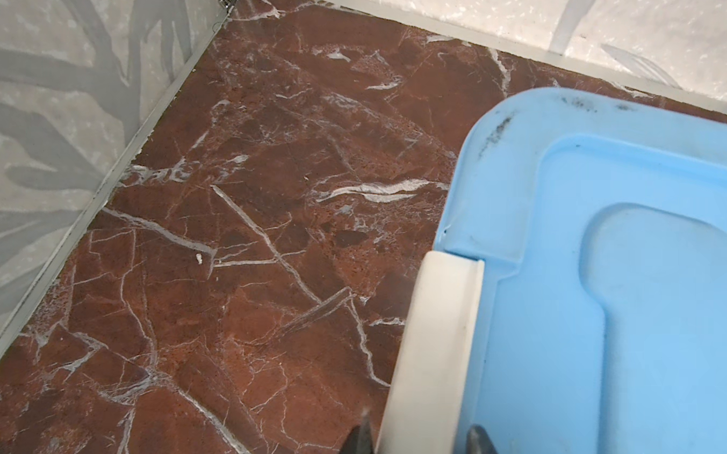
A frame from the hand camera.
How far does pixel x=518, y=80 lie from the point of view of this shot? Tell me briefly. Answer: Maybe 0.356 meters.
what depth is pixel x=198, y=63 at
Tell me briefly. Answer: 0.398 meters, roughly.
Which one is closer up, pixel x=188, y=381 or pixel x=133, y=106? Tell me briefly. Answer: pixel x=188, y=381
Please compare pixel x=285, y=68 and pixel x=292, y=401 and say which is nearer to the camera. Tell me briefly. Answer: Pixel x=292, y=401, by the look of it.
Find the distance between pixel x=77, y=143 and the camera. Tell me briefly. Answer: Approximately 0.385 meters.
